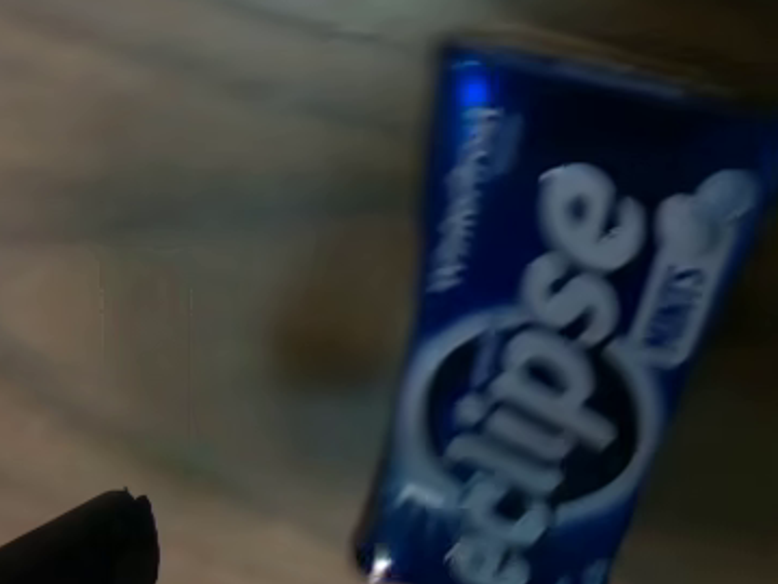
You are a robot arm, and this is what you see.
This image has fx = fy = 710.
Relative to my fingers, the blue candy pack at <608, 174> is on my right.
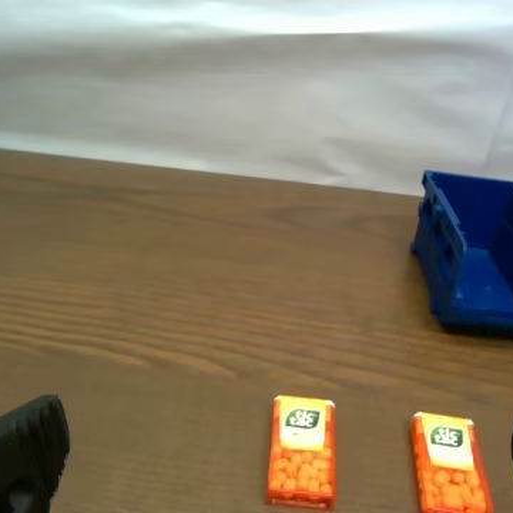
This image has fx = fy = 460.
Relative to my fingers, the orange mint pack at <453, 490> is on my right.
